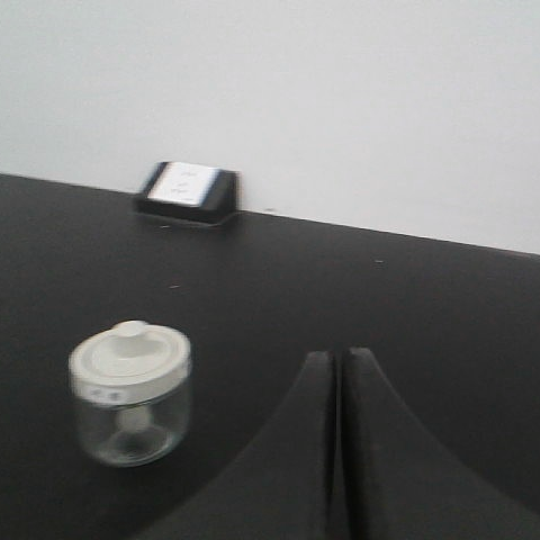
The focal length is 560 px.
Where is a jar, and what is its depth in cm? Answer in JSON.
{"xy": [129, 370], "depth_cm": 39.5}
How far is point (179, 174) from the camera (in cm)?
94.2
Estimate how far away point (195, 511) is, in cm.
6.7
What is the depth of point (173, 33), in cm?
90.0
